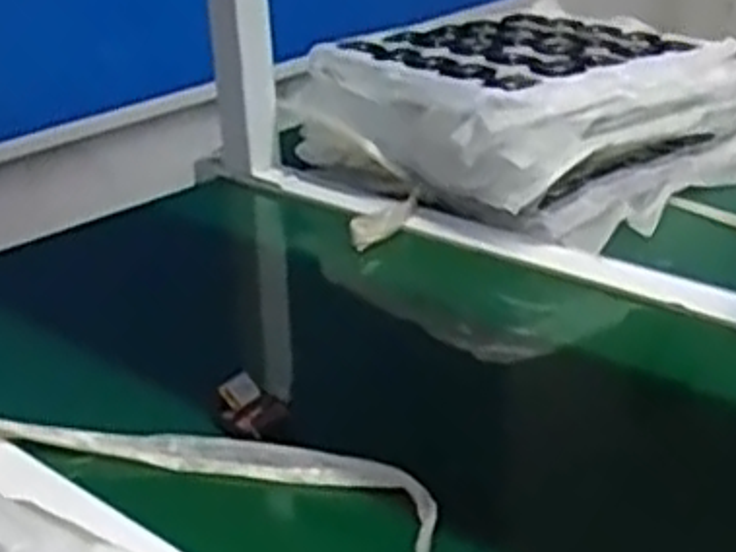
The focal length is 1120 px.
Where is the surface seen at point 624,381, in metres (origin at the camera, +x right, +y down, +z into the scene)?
(0.264, 0.109, 1.148)

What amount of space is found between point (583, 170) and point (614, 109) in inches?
2.28

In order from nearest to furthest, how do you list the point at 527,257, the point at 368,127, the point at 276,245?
the point at 527,257 < the point at 368,127 < the point at 276,245

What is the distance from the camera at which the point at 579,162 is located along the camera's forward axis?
878 millimetres

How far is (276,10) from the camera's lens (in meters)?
1.003

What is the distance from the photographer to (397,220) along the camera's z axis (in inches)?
35.66

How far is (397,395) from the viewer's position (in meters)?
1.186

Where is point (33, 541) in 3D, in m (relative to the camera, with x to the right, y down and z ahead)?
(-0.140, 0.111, 0.471)

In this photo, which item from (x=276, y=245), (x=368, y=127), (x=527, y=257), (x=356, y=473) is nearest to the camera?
(x=356, y=473)

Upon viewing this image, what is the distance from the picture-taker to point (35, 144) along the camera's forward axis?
1.623 m

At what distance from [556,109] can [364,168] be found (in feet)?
0.634

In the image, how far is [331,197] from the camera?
102.5 centimetres

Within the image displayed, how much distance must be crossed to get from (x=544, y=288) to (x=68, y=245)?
0.421 meters

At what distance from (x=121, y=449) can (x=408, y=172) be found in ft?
1.338

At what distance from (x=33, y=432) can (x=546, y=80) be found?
1.589 ft

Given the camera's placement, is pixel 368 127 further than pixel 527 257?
Yes

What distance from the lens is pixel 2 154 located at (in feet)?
5.214

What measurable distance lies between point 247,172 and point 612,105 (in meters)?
0.339

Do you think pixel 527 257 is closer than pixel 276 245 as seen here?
Yes

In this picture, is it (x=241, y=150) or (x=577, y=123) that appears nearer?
(x=577, y=123)

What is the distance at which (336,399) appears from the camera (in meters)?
1.162

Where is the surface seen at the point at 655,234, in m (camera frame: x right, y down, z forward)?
(0.226, -0.033, 0.877)

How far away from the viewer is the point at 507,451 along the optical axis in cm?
120.1
